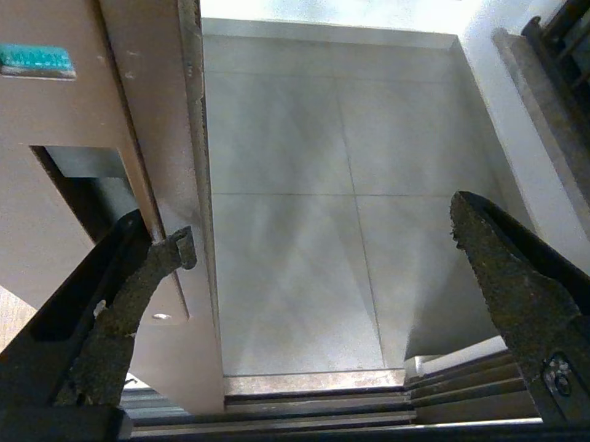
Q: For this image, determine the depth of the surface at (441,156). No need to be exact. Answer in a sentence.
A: It's roughly 1.5m from the lens.
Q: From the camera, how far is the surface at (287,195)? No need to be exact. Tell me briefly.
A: Depth: 1.4m.
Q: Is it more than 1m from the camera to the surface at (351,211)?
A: Yep
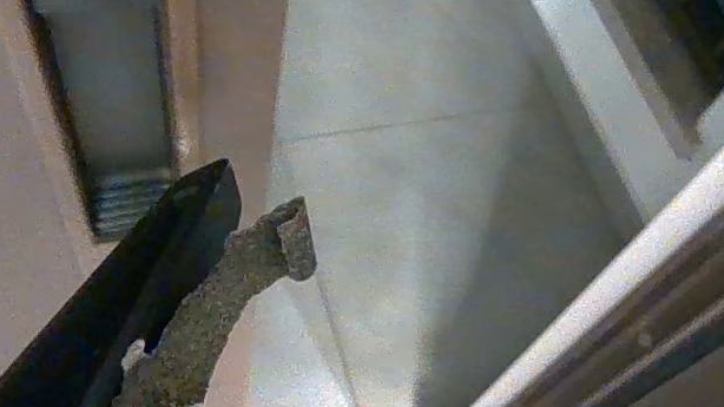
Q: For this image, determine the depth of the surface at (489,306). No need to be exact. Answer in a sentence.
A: It's roughly 1.3m from the lens.
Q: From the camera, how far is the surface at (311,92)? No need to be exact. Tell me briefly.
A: Depth: 1.4m.
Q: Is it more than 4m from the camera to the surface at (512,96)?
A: Nope
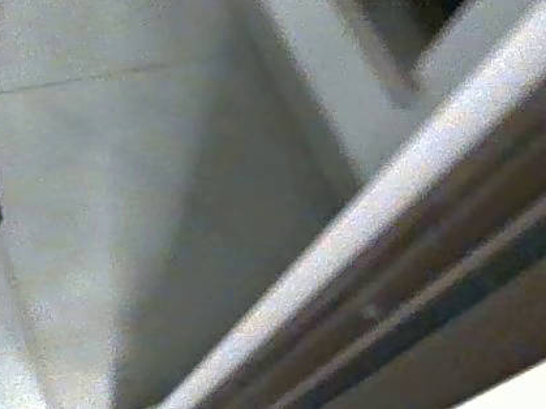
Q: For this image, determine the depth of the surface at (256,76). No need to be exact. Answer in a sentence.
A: It's roughly 1.5m from the lens.
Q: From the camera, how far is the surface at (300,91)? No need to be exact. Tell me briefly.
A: Depth: 1.6m.
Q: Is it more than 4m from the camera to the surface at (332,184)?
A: Nope
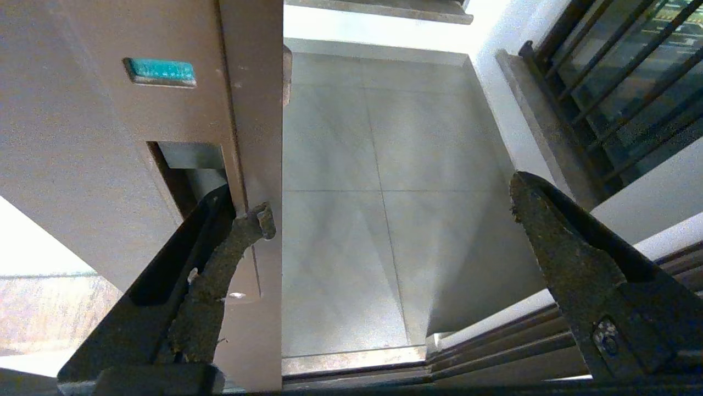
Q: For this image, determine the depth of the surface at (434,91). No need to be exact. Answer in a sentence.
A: It's roughly 1.7m from the lens.
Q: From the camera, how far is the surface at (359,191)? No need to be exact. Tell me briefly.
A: Depth: 1.4m.
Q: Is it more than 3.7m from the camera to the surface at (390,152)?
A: Nope
